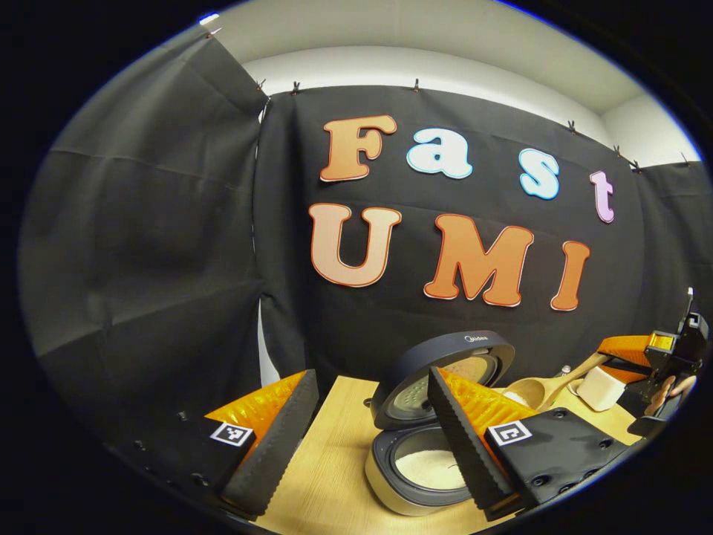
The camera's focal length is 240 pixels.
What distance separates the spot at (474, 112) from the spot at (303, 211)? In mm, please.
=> 845 millimeters
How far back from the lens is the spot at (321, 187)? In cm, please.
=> 84.0 centimeters
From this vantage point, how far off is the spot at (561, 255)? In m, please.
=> 0.635 meters
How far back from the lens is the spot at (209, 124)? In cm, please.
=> 53.2 centimeters
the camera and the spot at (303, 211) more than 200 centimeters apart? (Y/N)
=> N
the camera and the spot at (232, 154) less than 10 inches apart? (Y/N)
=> N
